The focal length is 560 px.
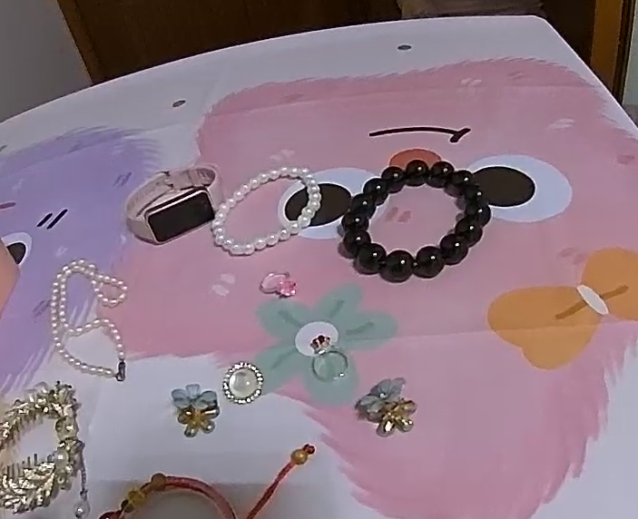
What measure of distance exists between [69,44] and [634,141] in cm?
159.1

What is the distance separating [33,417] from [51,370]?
3.1 cm

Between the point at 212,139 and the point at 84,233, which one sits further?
the point at 212,139

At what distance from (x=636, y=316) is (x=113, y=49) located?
1661 millimetres

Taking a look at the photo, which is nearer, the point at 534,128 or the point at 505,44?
the point at 534,128

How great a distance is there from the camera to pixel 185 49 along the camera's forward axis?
1.54 metres

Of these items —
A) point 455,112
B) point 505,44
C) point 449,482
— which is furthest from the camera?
point 505,44

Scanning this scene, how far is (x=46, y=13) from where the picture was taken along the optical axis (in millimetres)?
1350

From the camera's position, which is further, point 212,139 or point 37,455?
point 212,139

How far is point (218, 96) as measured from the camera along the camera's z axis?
1.610 ft

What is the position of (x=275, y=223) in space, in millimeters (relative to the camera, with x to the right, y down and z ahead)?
(-27, -22, 340)

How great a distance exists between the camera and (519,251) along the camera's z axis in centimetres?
28.7

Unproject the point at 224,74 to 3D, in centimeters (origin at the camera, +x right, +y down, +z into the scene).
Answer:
(-9.4, -18.6, 52.7)

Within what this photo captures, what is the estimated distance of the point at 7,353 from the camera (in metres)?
0.31

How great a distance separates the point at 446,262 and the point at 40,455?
0.24 m

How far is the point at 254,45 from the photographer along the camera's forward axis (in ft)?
1.87

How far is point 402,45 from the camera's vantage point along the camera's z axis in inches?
19.89

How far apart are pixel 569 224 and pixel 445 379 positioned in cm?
12.9

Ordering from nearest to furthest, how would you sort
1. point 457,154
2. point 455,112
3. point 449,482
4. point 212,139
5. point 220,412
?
1. point 449,482
2. point 220,412
3. point 457,154
4. point 455,112
5. point 212,139

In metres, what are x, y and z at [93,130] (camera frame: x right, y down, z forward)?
(-0.220, -0.134, 0.507)

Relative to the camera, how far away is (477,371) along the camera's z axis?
9.39 inches

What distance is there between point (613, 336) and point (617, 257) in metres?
0.06

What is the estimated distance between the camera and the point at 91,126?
1.695 ft
